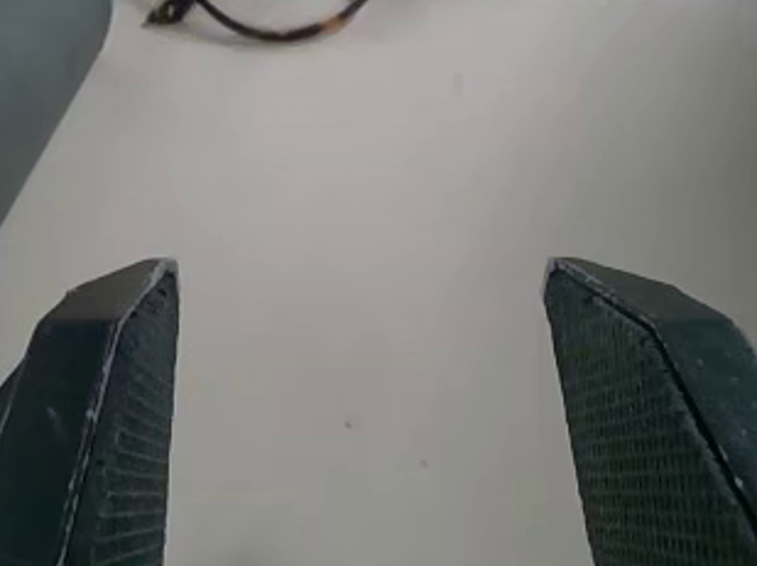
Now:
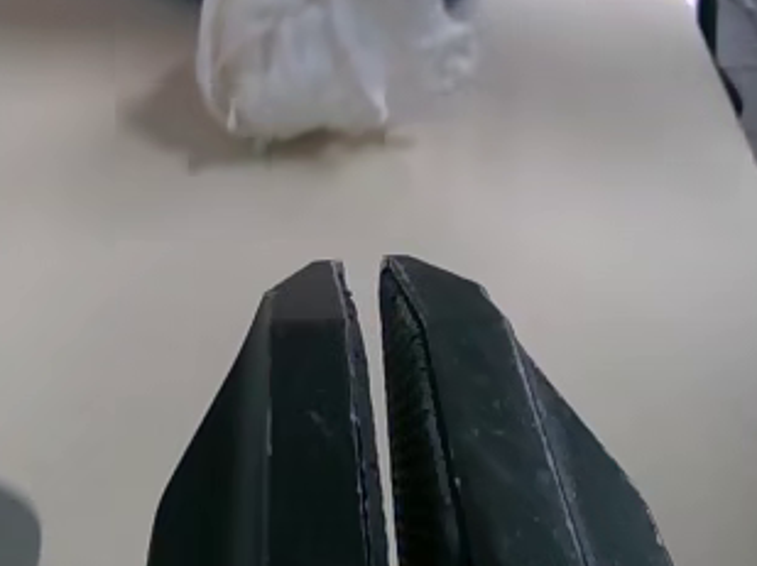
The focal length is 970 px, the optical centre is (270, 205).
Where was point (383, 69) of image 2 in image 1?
out of view
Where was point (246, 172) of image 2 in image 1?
out of view
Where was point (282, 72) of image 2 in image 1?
out of view
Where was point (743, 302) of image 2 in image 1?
out of view
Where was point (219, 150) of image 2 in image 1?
out of view
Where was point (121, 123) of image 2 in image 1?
out of view
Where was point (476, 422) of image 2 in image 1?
on the gripper
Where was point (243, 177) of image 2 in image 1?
out of view
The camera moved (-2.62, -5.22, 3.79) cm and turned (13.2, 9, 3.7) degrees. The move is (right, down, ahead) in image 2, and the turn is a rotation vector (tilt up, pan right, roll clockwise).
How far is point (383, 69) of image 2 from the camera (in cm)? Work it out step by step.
Match in image 1: out of view, so can't triangulate
Estimated depth ≈ 29.5 cm
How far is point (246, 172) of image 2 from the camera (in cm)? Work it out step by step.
Match in image 1: out of view, so can't triangulate
Estimated depth ≈ 28.7 cm
